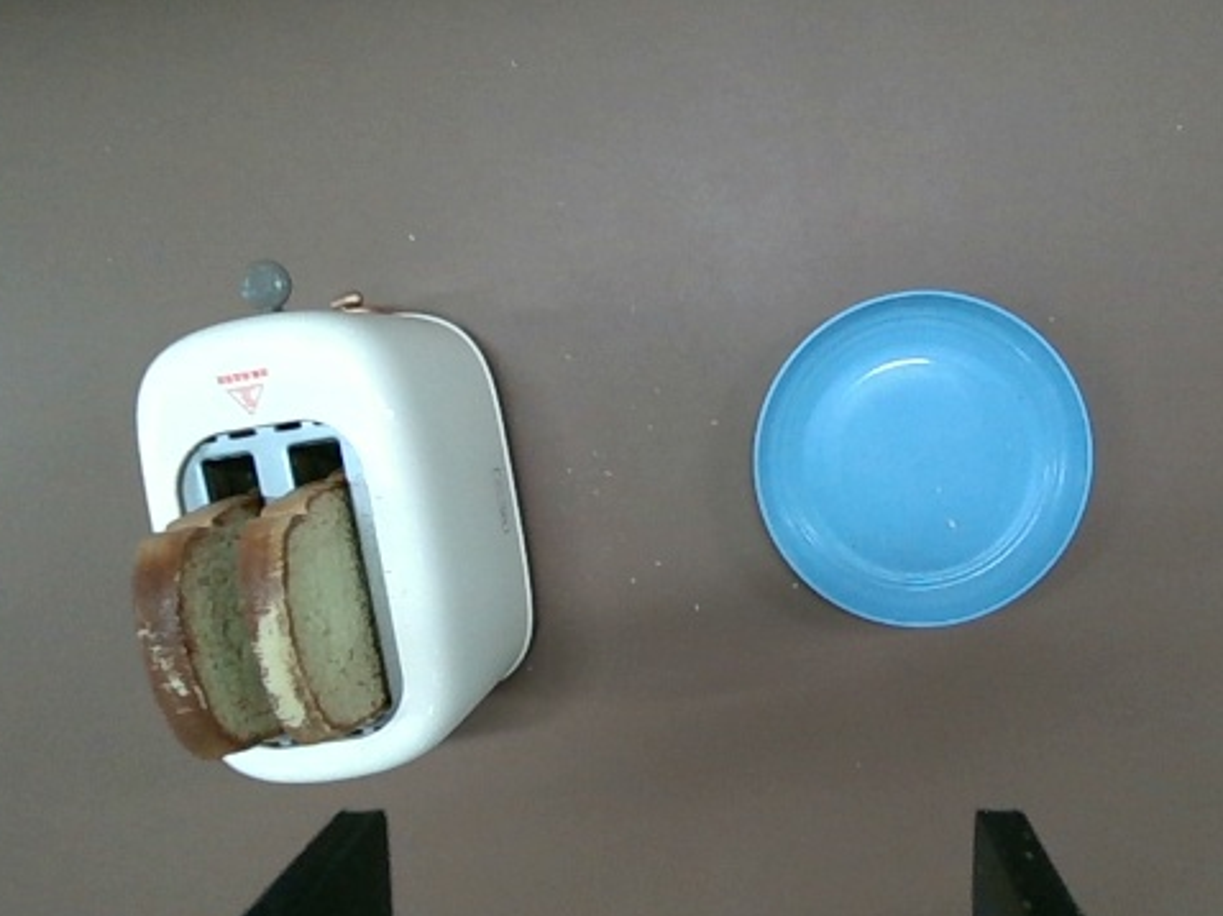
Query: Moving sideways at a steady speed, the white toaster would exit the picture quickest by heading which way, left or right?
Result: Left
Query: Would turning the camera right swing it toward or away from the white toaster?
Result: Away from
